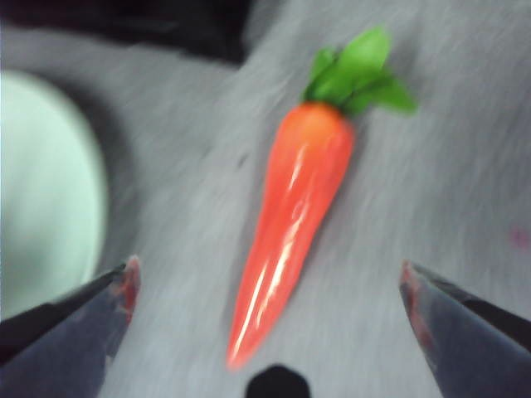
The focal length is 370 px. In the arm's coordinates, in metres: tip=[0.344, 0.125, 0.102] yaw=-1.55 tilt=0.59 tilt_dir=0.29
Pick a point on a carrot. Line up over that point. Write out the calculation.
Carrot: pixel (295, 216)
Going straight down, the gripper lands at: (293, 270)
Gap right in the picture ~ 0.003 m
Gap up in the picture ~ 0.028 m
Picture right, in the arm's axes = (cos(yaw), sin(yaw)) = (cos(-1.55), sin(-1.55)) = (0.021, -1.000)
Picture up, in the arm's axes = (-sin(yaw), cos(yaw)) = (1.000, 0.021)
Move = gap right * picture right + gap up * picture up = 0.003 * (0.021, -1.000) + 0.028 * (1.000, 0.021) = (0.028, -0.002) m
New position = tip + move = (0.344, 0.125) + (0.028, -0.002) = (0.372, 0.123) m
Distance to move = sqrt(0.028**2 + (-0.002)**2) = 0.028 m
Lined up before moving (within 0.02 m)? 0.028 >= 0.02, so no
